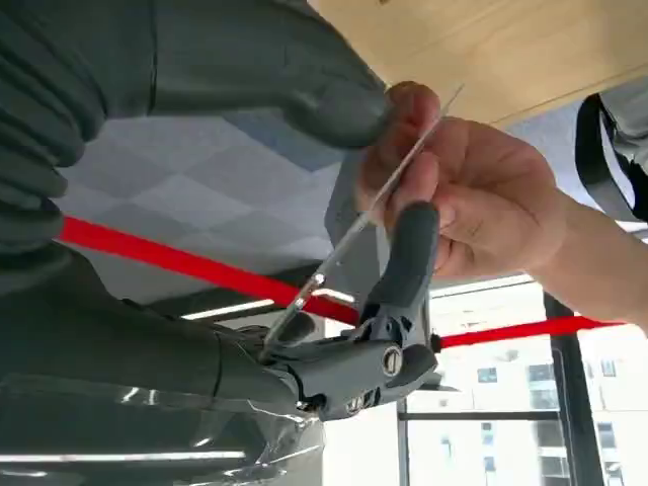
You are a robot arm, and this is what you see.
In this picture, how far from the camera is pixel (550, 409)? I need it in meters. 3.111 m
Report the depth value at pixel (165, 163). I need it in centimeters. 217.0 cm
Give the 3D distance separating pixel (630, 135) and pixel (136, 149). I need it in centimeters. 193.7 cm
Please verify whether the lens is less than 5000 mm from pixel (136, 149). yes
